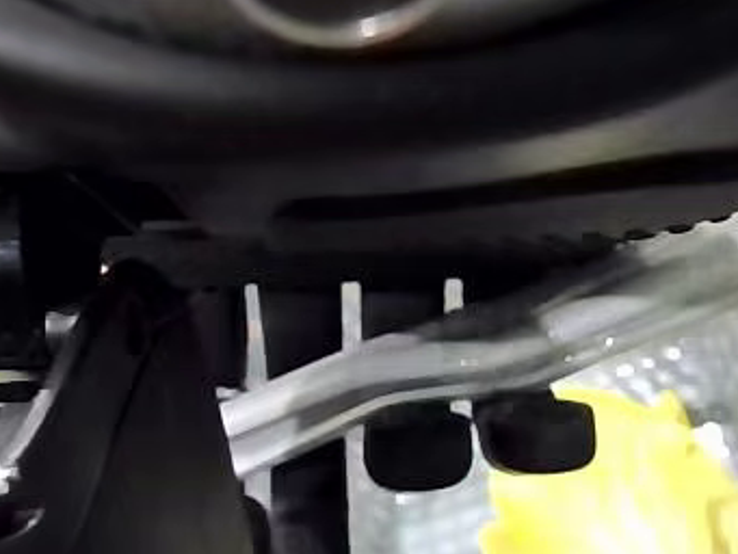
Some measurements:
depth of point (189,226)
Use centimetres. Close to 6.9 centimetres.
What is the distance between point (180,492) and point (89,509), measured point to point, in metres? Roughly 0.016 metres.
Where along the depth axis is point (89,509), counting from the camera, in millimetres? The camera is 48 millimetres from point (89,509).
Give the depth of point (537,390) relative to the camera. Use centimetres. Point (537,390) sits about 10.8 centimetres away.
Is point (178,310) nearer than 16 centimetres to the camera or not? yes
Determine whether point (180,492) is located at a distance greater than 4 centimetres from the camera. yes
